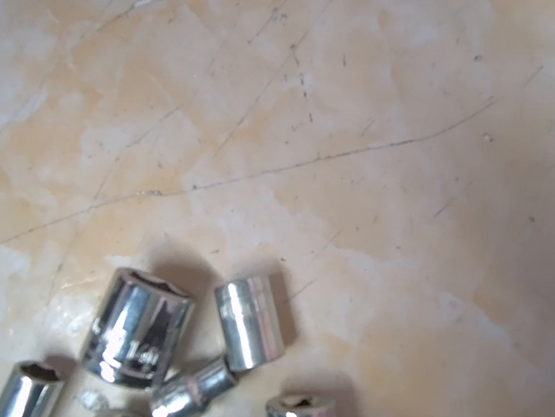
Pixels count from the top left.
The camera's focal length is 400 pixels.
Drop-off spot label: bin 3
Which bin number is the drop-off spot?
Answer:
The drop-off spot is bin 3.
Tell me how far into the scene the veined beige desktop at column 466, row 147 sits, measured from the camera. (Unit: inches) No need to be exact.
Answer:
4
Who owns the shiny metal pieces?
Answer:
The photo can't tell me who owns them.
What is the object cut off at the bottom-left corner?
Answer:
a shiny metal socket
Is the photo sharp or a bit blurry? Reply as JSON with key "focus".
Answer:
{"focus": "a bit blurry"}
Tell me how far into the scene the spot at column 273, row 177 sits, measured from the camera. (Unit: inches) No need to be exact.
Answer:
4
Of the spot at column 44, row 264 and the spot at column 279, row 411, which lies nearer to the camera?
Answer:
spot at column 279, row 411
